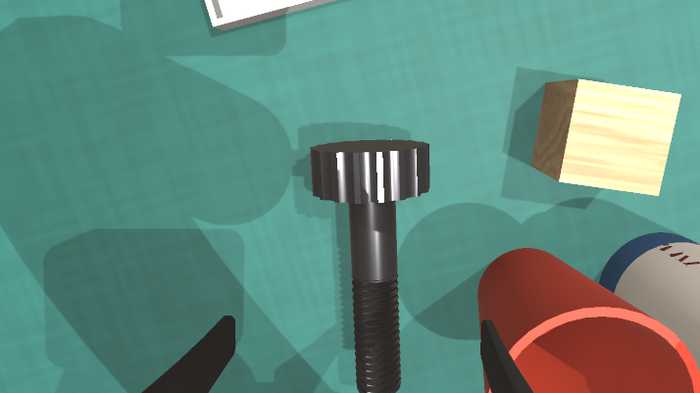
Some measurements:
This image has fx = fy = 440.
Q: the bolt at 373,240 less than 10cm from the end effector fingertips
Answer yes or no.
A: Yes
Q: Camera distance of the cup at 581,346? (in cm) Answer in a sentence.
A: The camera sees the cup at 581,346 at a depth of 19cm.
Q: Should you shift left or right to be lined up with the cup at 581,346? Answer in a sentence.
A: To reach the cup at 581,346, the hand has to go right.
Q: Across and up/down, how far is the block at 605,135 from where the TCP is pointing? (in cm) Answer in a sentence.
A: Before approaching the block at 605,135, the arm must first move 9cm to the right and 5cm up.
